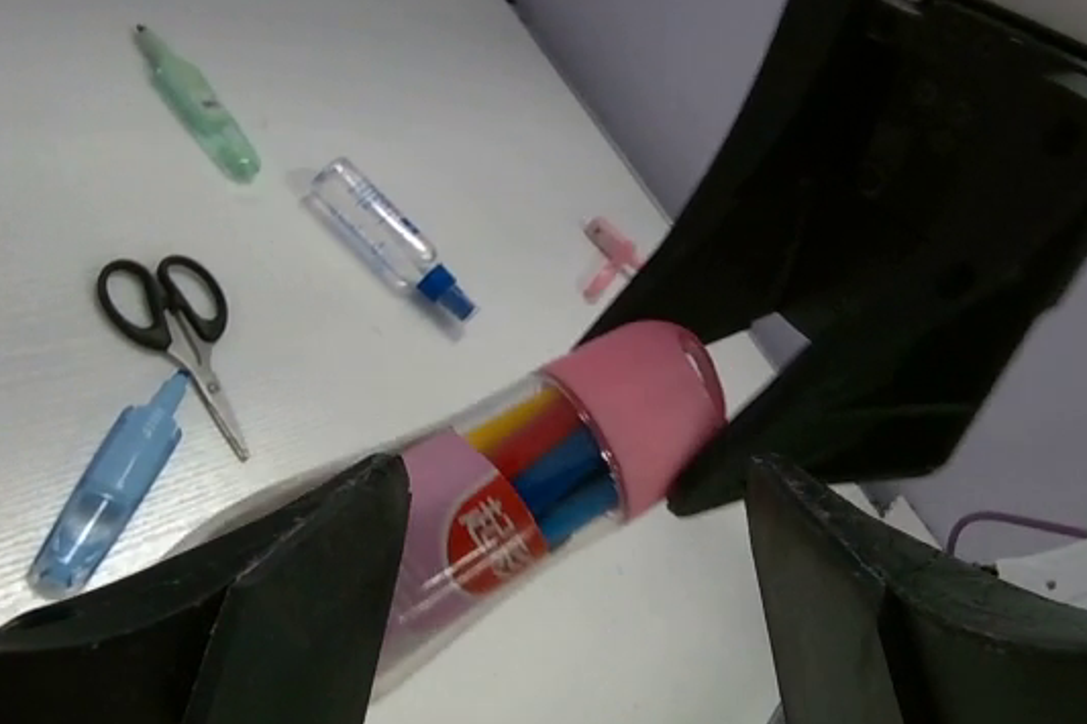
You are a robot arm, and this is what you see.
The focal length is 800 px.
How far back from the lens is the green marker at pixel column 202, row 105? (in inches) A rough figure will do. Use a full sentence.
From where the picture was taken, the green marker at pixel column 202, row 105 is about 19 inches away.

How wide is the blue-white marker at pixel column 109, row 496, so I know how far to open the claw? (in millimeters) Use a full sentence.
The real width of the blue-white marker at pixel column 109, row 496 is roughly 25 millimeters.

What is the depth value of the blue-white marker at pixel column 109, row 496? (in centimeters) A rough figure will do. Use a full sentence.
The blue-white marker at pixel column 109, row 496 has a depth from the camera of 32 centimeters.

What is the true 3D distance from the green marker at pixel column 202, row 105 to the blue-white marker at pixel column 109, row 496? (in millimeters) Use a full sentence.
Taking depth into account, the green marker at pixel column 202, row 105 and the blue-white marker at pixel column 109, row 496 are 263 millimeters apart.

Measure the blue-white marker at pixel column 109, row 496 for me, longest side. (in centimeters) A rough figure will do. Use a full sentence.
The longest visible dimension of the blue-white marker at pixel column 109, row 496 is 11 centimeters.

